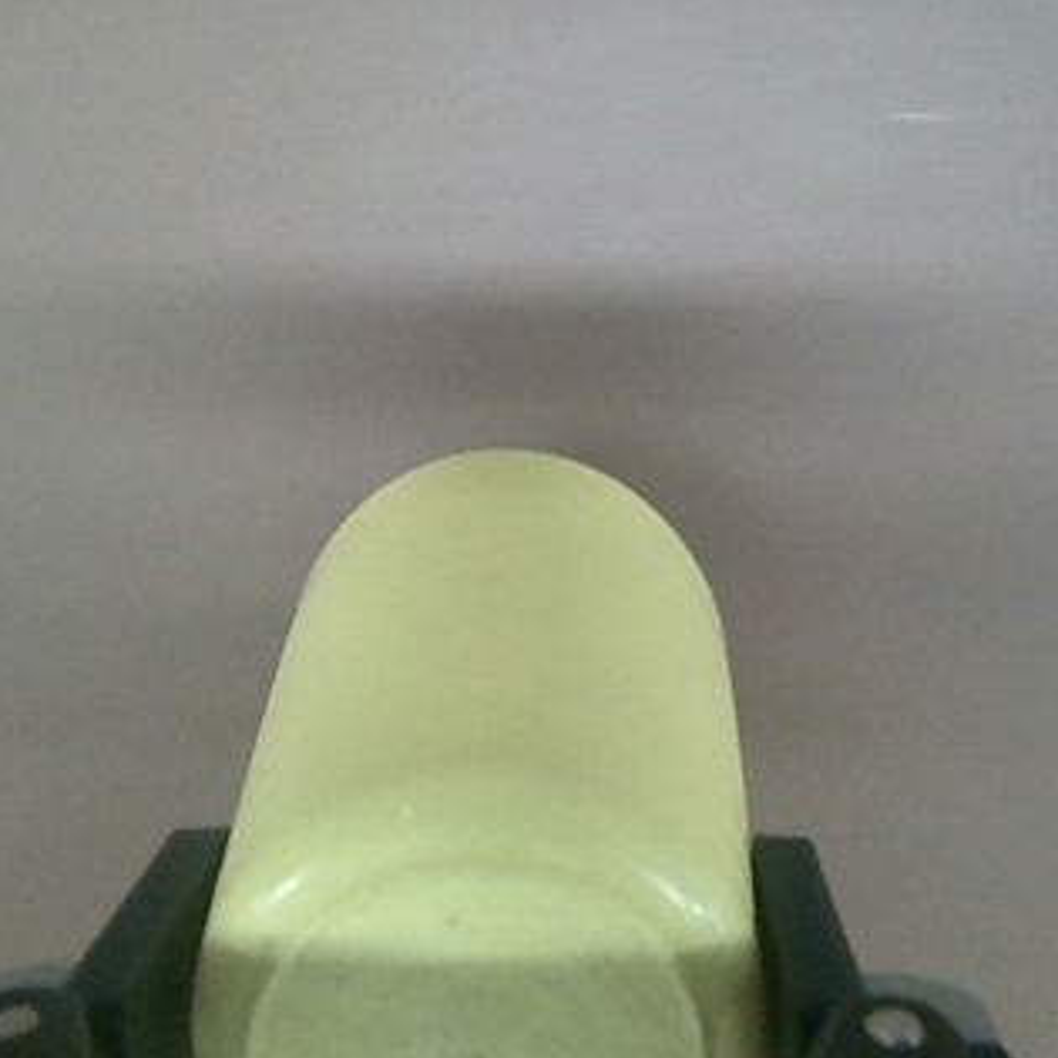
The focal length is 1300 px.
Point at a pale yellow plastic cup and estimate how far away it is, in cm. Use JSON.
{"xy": [478, 975], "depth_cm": 12.3}
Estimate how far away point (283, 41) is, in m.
0.311
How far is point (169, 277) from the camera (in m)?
0.320
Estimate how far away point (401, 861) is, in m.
0.124
